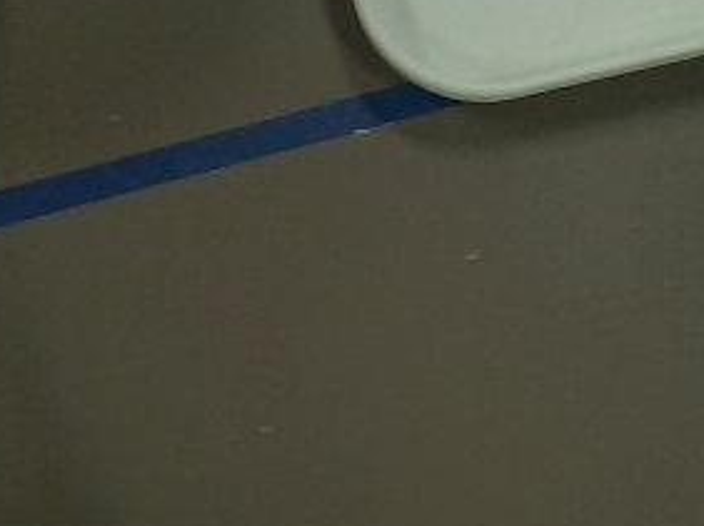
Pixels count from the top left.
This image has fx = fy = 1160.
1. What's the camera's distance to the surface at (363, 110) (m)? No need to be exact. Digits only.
0.33
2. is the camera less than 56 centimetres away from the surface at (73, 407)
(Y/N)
Y
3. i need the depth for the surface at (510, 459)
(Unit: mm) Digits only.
309
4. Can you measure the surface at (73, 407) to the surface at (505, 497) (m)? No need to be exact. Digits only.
0.12
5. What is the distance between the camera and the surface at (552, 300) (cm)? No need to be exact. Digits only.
32
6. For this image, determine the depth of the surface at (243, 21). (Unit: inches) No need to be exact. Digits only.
13
